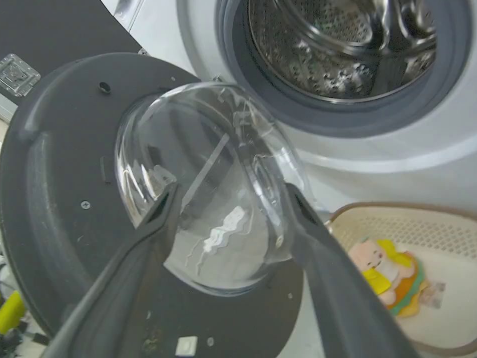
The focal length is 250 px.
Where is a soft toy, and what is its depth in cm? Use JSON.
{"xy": [380, 278], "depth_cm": 45.2}
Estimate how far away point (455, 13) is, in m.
0.23
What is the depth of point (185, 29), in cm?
43.3
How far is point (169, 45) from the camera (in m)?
0.47
